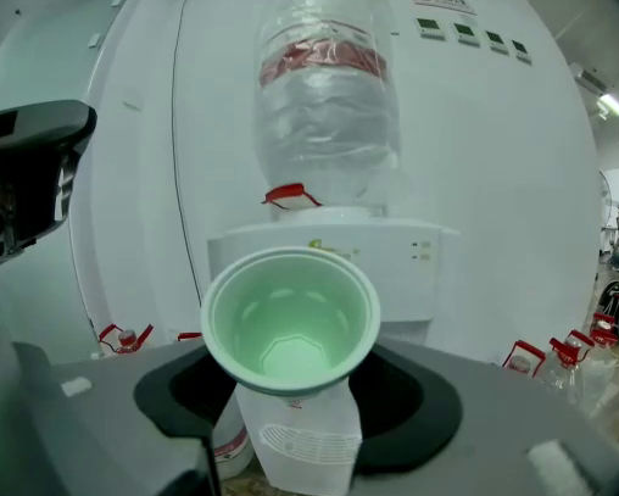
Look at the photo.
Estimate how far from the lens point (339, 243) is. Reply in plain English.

About 19.1 cm from the camera.

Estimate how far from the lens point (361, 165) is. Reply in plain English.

About 24.0 cm from the camera.

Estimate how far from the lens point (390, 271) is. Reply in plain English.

About 18.7 cm from the camera.

